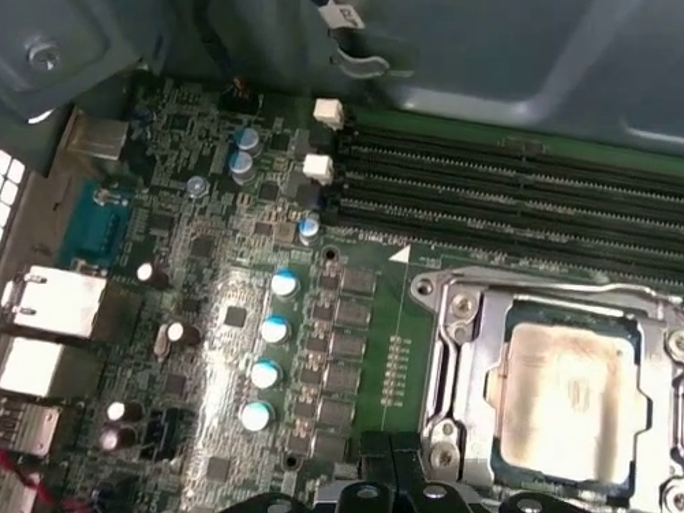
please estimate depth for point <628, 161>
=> around 0.186 meters
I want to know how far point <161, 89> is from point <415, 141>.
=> around 0.094 meters
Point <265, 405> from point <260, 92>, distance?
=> around 0.111 meters
